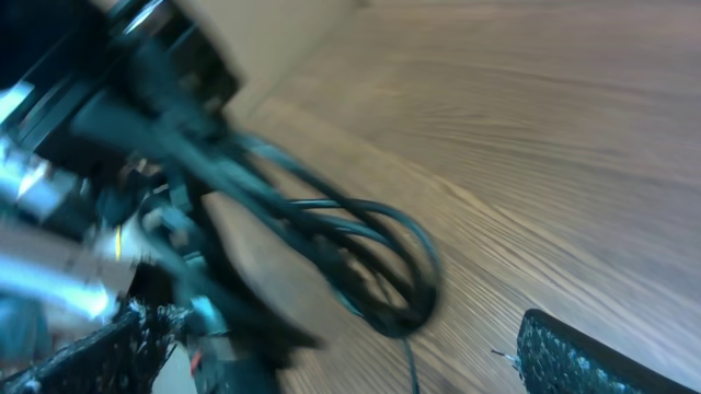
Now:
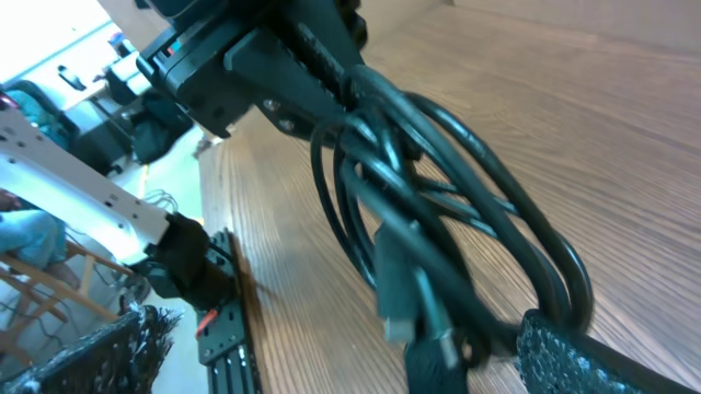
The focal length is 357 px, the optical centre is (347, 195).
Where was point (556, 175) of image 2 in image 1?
[485, 135]
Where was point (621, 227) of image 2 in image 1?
[546, 165]
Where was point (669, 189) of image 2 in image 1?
[578, 123]
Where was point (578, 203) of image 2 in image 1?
[508, 154]
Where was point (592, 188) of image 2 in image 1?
[516, 139]
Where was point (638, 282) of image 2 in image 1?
[567, 210]
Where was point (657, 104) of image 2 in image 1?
[556, 52]
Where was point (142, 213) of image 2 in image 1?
[106, 267]
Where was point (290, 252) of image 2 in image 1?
[266, 269]
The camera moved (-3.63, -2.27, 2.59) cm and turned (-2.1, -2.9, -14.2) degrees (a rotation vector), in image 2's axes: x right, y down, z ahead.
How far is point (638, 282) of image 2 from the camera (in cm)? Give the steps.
In image 1: (567, 210)
Lens distortion: small
With the camera's turn undone = (567, 210) rotated by (2.1, 2.9, 14.2) degrees = (582, 255)
Parallax in x = 582 - 638 = -56 px
Pixels from centre = 582 - 347 = 235 px
Depth = (focal length * move right - pixels from centre * move ahead) / parallax = (357 * (-3.63) - 235 * 2.59) / (-56) = (-1295.91 - 608.65) / (-56) = -1904.56 / (-56) = 34.0 cm
